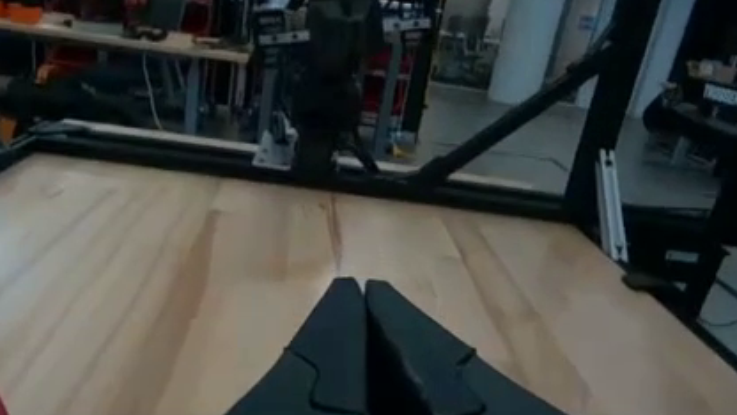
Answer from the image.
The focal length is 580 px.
<question>Can you tell how far the surface at x=372, y=339 is from the camera? [centimetres]</question>
<answer>8.5 cm.</answer>
<question>Can you tell how far the surface at x=275, y=297 is from the camera? [centimetres]</question>
<answer>49.6 cm.</answer>
<question>Can you tell how far the surface at x=29, y=164 is from the camera? [centimetres]</question>
<answer>70.5 cm.</answer>
<question>Can you tell how far the surface at x=504, y=314 is from the camera? [centimetres]</question>
<answer>54.2 cm.</answer>
<question>Can you tell how far the surface at x=480, y=178 is from the camera? [centimetres]</question>
<answer>95.9 cm.</answer>
<question>Can you tell how far the surface at x=535, y=362 is from the camera? [centimetres]</question>
<answer>47.2 cm.</answer>
